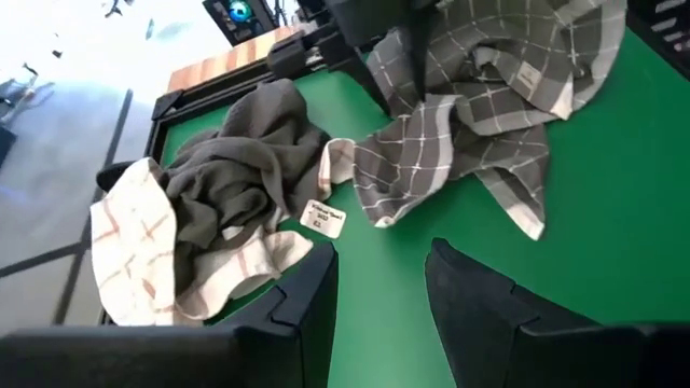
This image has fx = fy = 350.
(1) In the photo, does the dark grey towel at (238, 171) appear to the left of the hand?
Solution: yep
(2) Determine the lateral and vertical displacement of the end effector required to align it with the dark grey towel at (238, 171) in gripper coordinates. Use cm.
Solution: left: 13.8 cm; down: 5.5 cm
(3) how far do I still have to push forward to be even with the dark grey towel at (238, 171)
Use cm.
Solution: approx. 29.2 cm
